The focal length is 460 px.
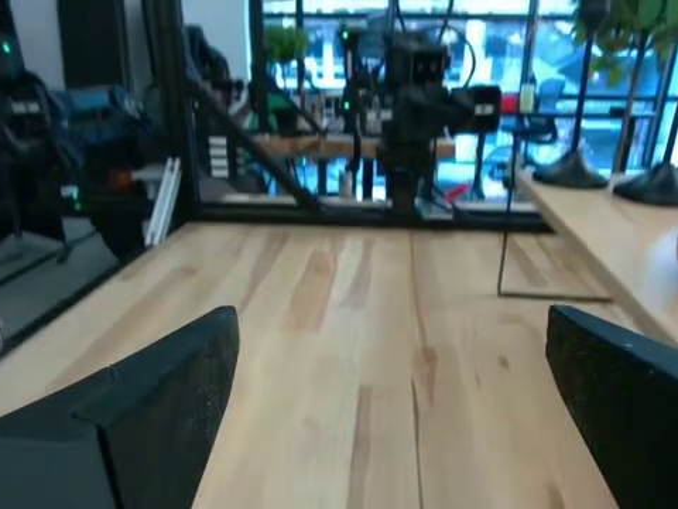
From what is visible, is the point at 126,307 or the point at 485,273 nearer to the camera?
the point at 126,307

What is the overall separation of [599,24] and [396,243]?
37.3cm

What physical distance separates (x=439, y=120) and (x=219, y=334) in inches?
20.57

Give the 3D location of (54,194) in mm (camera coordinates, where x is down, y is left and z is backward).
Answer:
(-104, 493, -815)

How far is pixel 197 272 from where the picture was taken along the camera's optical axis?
1.976 feet

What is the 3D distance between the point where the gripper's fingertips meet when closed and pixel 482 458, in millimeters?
245

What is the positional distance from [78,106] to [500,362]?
81.6 centimetres

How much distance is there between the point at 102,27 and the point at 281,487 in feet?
9.356

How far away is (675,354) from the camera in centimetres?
7.6

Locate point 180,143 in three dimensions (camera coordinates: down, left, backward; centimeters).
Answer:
(-18.3, 26.1, -76.9)

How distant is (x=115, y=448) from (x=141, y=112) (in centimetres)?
109.5

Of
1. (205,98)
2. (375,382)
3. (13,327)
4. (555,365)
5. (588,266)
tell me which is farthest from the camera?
(205,98)

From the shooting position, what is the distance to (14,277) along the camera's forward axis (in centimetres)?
285.2

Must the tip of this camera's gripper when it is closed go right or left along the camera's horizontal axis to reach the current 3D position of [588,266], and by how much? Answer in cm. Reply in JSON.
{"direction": "right", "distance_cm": 12.8}

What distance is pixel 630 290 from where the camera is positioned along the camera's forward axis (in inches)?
8.25

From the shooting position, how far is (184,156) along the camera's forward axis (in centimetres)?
77.7

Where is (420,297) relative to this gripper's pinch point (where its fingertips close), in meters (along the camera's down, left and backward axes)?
(0.031, -0.079, -0.421)

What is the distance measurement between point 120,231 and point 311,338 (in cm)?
48.3

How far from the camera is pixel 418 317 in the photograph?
1.598 feet

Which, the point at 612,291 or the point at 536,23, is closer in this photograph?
the point at 612,291

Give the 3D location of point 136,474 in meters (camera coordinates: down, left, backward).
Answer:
(0.032, 0.029, -0.067)

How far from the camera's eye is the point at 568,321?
0.311ft

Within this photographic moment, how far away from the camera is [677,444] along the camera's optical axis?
6.7 centimetres

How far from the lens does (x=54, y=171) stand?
794 millimetres

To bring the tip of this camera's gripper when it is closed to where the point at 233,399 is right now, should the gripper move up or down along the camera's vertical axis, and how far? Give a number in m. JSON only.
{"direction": "down", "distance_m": 0.095}

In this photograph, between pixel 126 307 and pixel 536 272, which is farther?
pixel 536 272

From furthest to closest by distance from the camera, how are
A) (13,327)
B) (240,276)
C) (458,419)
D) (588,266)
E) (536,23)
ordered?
1. (536,23)
2. (240,276)
3. (13,327)
4. (458,419)
5. (588,266)
